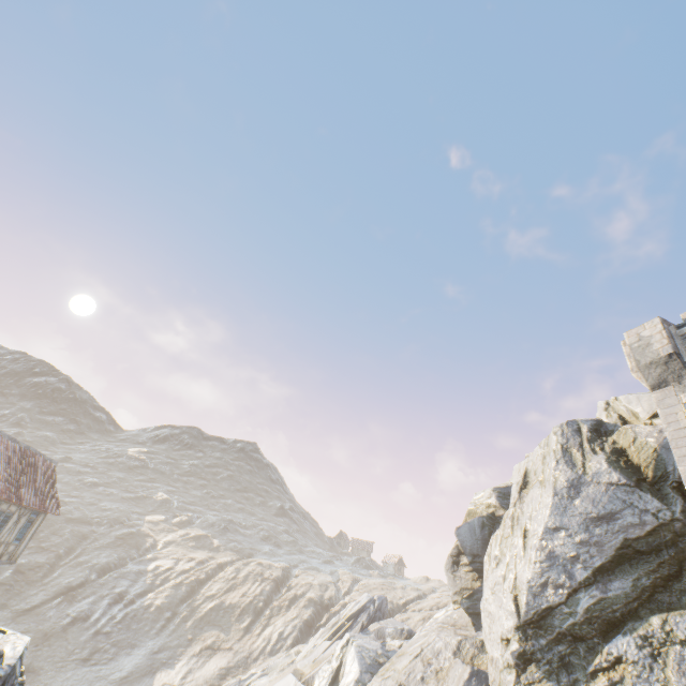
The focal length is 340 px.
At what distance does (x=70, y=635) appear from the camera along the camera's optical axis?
32375 millimetres

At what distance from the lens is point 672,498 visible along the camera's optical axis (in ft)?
44.4

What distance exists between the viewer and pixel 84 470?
73625 millimetres

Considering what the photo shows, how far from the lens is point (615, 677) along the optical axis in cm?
1201

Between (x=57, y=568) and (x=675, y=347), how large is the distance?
60661 millimetres

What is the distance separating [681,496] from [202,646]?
43.1 metres

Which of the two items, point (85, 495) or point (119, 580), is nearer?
point (119, 580)

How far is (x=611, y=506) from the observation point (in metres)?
14.7

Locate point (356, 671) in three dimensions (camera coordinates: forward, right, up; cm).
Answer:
(2222, 87, -2128)

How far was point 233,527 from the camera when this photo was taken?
229 feet

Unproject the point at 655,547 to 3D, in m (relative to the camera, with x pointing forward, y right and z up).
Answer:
(13.42, 12.23, -7.99)

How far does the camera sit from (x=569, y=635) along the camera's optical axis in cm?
1361

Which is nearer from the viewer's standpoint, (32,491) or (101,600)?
(32,491)

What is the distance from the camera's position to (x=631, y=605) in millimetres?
12953

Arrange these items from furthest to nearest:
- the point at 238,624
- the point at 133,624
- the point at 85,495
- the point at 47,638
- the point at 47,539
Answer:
1. the point at 85,495
2. the point at 47,539
3. the point at 238,624
4. the point at 133,624
5. the point at 47,638

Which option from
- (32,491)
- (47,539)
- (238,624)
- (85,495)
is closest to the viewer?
(32,491)

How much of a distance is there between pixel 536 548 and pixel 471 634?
32.9 feet

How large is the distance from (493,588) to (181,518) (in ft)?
215

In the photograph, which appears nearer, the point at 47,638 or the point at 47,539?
the point at 47,638

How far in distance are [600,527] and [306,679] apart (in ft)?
80.4

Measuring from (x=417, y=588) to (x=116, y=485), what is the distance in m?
63.3

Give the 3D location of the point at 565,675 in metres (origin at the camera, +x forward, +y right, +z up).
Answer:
(13.11, 8.50, -12.72)

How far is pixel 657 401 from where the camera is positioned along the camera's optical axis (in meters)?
13.9
